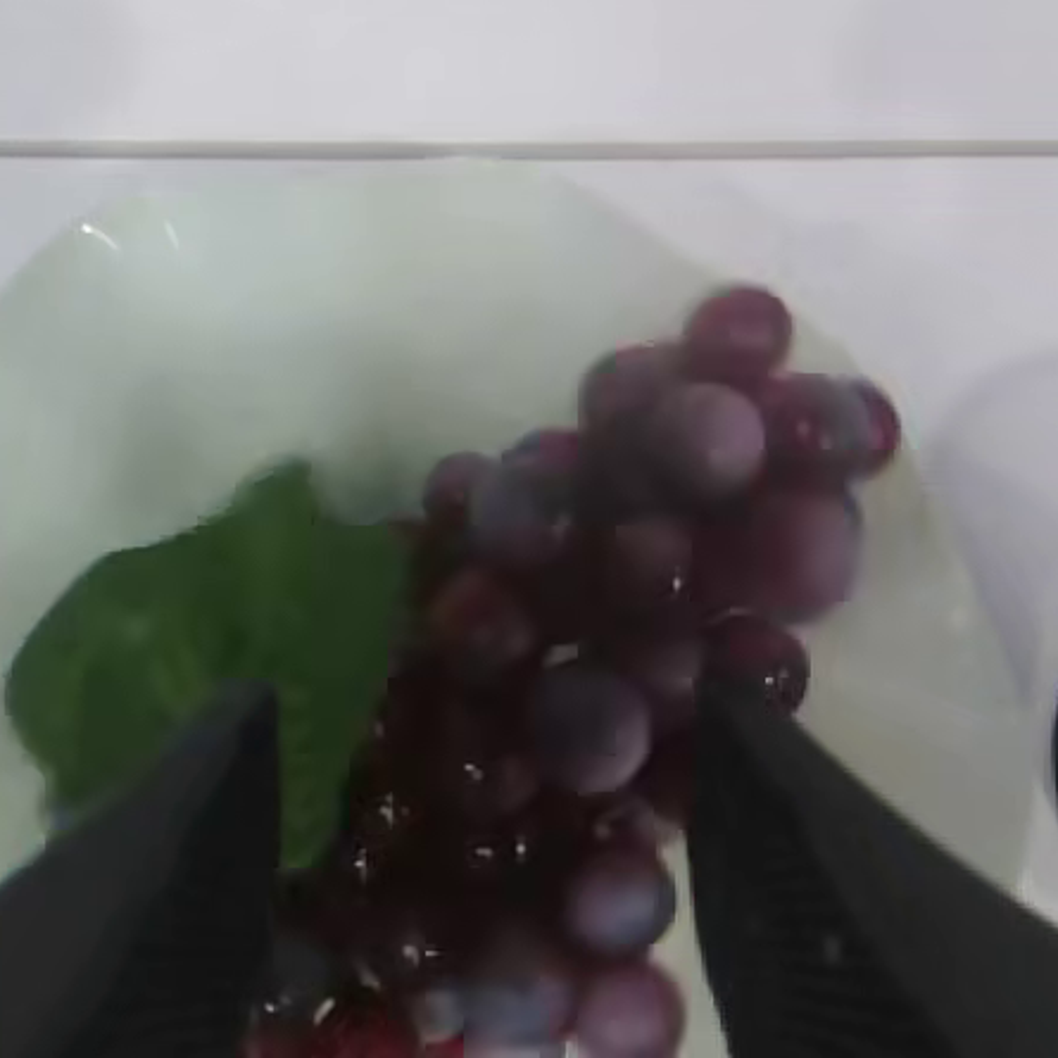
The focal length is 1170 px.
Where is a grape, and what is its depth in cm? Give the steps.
Position in the image: (588, 719)
Endpoints: (529, 727), (650, 727)
Span in pixels = 650 − 529 = 121 px
Actual span ≈ 1.8 cm
Depth = focal length × actual span / span in pixels = 1170 × 1.8 / 121 = 17.4 cm
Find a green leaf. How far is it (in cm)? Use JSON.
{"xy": [281, 595], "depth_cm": 20.3}
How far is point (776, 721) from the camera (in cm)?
10.6
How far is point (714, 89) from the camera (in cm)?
29.4
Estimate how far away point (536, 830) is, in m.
0.181
